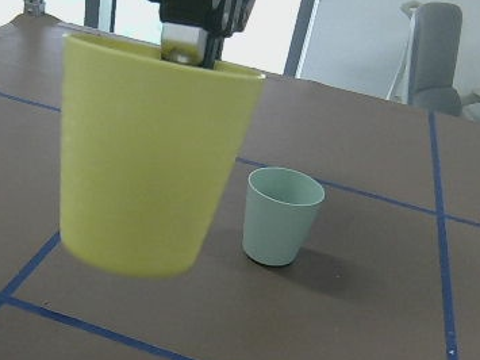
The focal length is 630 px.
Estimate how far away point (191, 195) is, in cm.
27.8
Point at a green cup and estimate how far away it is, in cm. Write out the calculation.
Location: (275, 210)
Endpoints: (275, 266), (289, 170)
Size in the image = √((289 - 275)² + (266 - 170)²) = 97 px
Actual size ≈ 10.3 cm
Depth = focal length · actual size / size in the image = 630 · 10.3 / 97 = 66.9 cm
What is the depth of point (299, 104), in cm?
104.8
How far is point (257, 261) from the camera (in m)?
0.66
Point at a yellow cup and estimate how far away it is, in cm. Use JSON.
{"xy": [154, 129], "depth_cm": 25.5}
